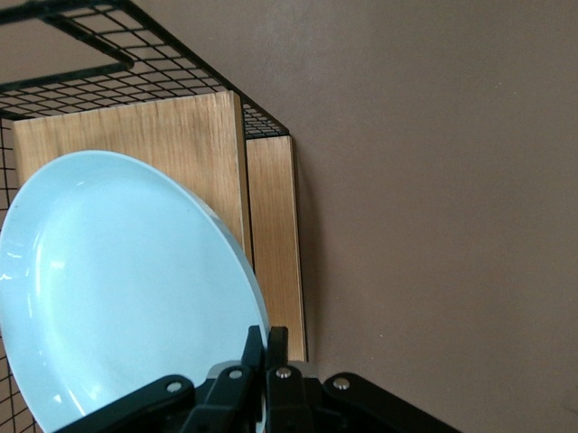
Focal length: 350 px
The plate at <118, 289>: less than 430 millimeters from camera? yep
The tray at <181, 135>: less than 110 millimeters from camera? nope
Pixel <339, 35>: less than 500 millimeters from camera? yep
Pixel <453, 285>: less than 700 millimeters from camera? yep
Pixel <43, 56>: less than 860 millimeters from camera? yep
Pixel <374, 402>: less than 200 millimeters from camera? yep
